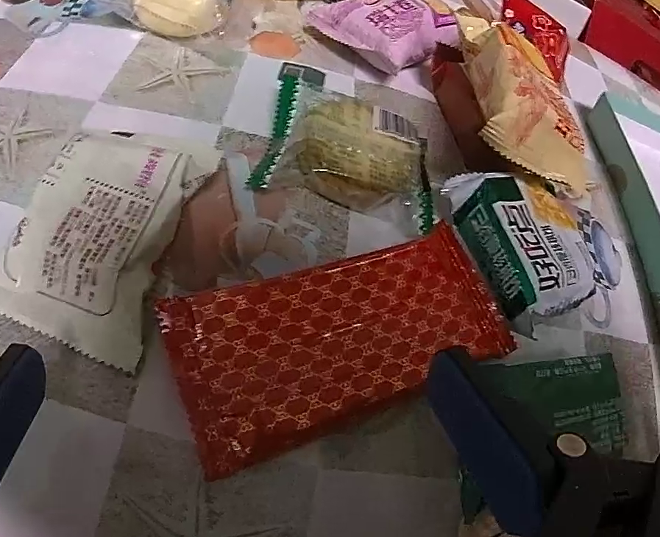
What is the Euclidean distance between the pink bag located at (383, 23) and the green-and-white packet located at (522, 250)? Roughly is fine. 15 centimeters
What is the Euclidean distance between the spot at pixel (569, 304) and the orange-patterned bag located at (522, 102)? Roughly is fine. 8 centimeters
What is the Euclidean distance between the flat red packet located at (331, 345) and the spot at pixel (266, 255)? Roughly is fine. 4 centimeters
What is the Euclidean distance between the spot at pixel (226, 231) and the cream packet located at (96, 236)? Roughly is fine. 5 centimeters
